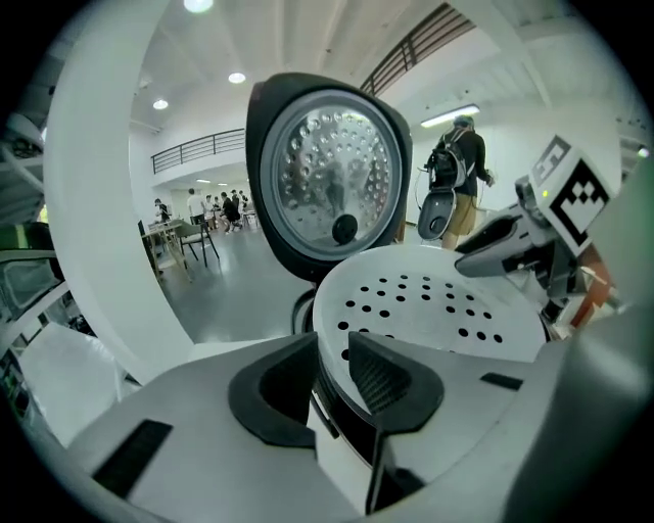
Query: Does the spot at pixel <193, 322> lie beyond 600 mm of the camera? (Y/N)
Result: Y
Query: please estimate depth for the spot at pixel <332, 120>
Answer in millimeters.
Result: 146 mm
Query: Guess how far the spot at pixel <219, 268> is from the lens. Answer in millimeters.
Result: 2029 mm
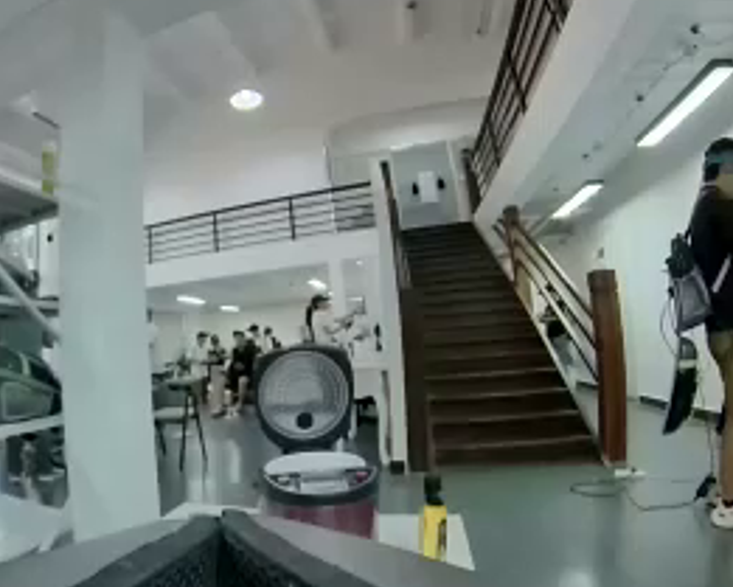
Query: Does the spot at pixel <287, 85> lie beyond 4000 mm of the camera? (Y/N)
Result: Y
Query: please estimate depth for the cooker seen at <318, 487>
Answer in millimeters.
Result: 738 mm
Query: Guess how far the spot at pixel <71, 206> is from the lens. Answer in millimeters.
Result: 1206 mm
